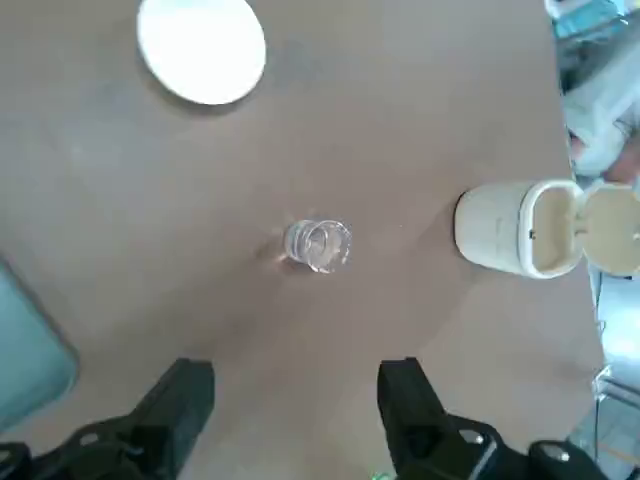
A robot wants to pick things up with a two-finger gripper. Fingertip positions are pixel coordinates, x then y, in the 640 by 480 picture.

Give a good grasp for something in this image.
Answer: [[313, 278], [329, 212]]

